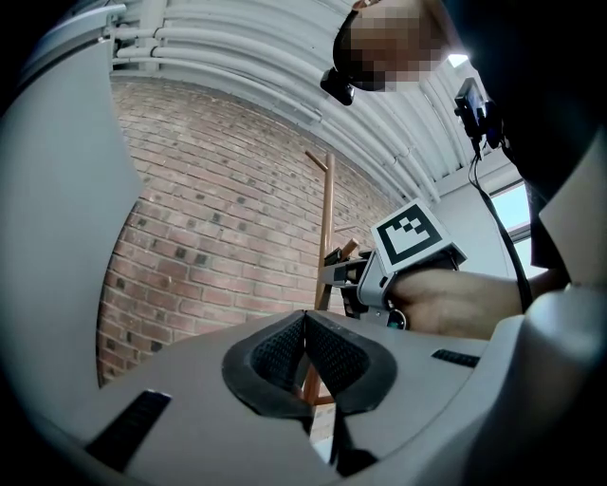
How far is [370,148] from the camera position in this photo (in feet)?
3.648

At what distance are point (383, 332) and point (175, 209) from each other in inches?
26.94

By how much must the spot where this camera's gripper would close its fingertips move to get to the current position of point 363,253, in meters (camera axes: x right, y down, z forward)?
(0.063, -0.040, 0.051)

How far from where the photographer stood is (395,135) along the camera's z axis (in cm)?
91.9

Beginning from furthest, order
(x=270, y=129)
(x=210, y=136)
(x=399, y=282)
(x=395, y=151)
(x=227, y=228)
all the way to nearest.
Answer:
(x=395, y=151), (x=270, y=129), (x=210, y=136), (x=227, y=228), (x=399, y=282)

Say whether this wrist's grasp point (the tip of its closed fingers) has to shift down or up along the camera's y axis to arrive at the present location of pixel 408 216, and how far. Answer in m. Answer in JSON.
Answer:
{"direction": "up", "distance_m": 0.079}

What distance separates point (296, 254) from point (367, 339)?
1.992 feet

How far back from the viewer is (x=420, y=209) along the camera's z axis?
0.379ft

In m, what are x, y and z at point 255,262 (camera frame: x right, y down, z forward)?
(-0.193, 0.081, 0.562)

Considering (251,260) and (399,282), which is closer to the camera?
(399,282)

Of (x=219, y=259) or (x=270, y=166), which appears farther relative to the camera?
(x=270, y=166)

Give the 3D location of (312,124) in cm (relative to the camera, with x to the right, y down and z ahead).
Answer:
(8.0, -101.7, 102.8)

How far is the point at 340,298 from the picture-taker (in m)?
0.732

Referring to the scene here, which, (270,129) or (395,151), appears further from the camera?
(395,151)

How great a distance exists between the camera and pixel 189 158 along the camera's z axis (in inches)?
19.90

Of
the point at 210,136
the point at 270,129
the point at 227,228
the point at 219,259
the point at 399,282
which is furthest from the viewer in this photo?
the point at 270,129

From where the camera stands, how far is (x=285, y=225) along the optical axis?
26.81 inches

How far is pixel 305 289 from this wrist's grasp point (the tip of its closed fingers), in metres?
0.559

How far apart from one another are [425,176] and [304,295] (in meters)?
1.723

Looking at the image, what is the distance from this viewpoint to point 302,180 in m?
0.824

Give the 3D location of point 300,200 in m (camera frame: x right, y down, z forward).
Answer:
(-0.017, -0.231, 0.769)

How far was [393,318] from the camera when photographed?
122 mm

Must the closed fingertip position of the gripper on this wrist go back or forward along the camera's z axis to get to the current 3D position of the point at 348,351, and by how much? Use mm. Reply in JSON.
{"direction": "back", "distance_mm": 47}

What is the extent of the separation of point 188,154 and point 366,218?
121.9 cm

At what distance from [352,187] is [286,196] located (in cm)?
65.6

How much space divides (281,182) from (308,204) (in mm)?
195

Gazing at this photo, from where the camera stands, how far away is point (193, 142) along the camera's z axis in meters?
0.526
